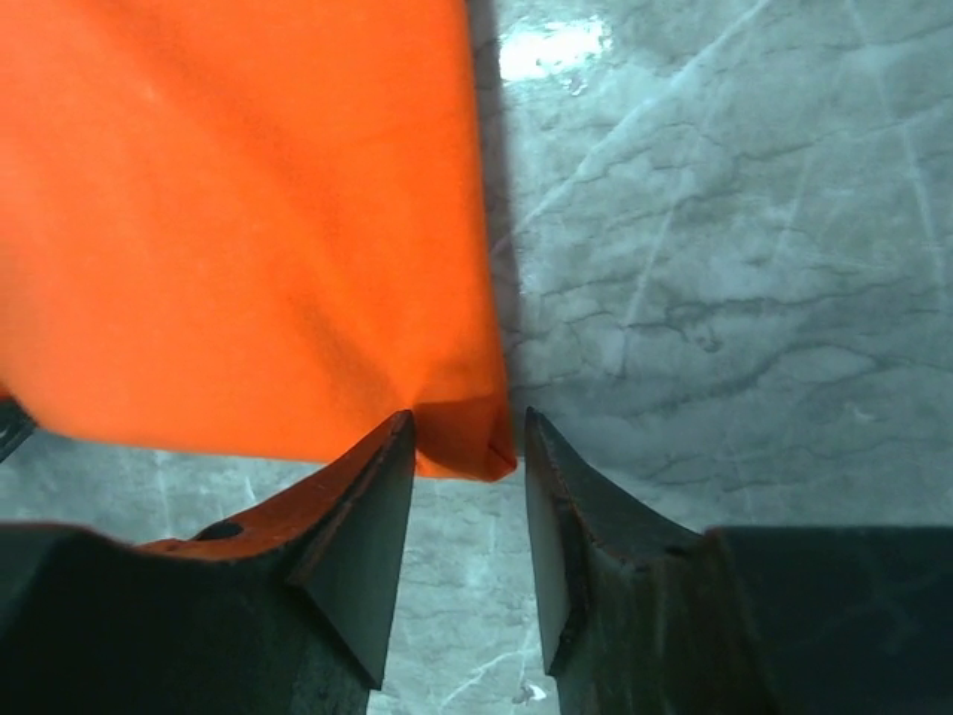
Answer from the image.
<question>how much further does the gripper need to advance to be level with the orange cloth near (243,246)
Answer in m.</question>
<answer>roughly 0.038 metres</answer>
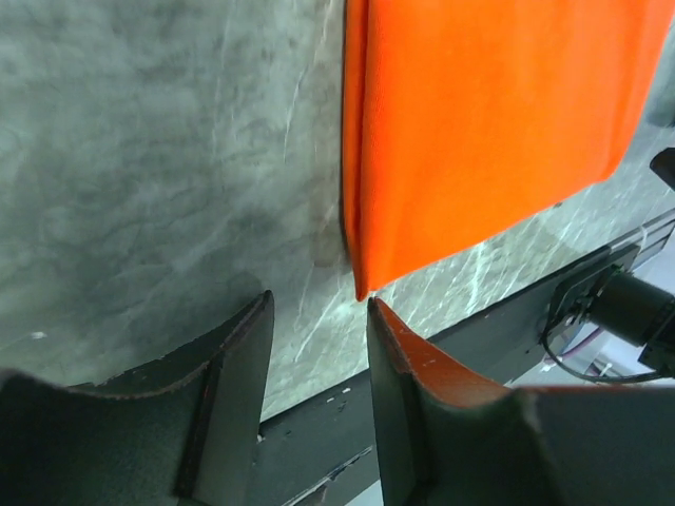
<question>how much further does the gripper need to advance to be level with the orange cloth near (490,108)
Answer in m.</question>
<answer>roughly 0.074 metres</answer>
